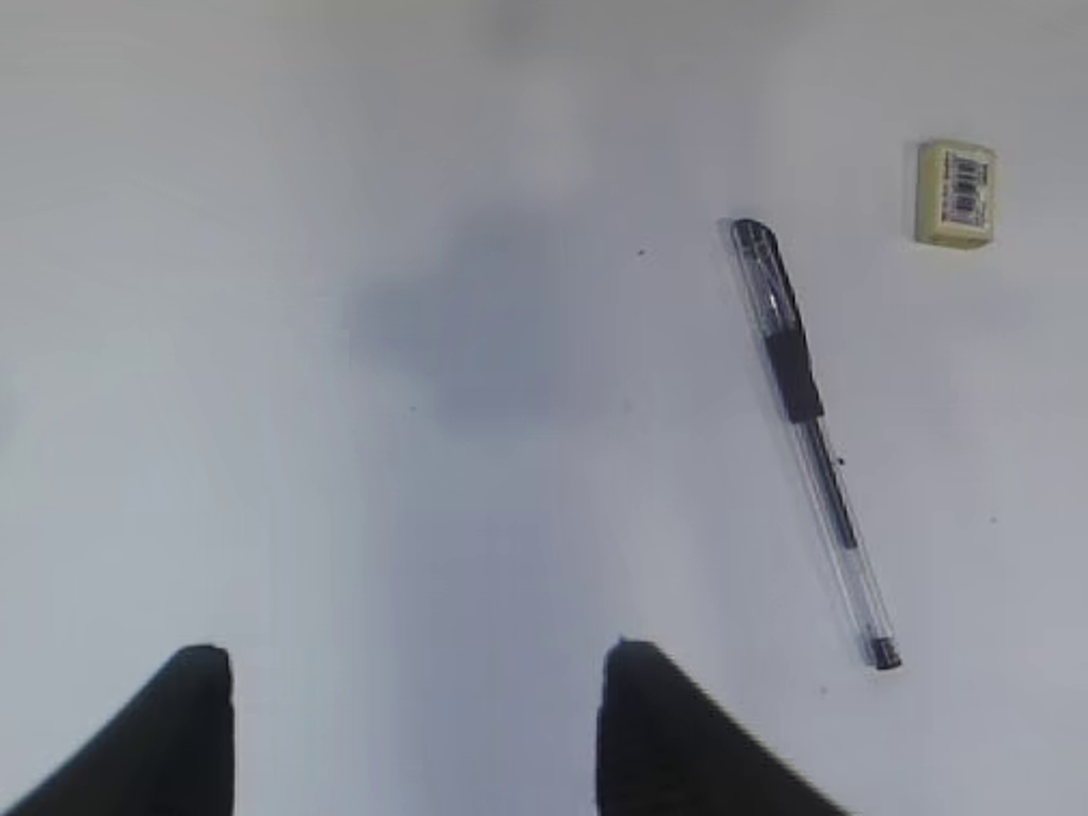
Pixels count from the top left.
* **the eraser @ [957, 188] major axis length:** 0.04 metres
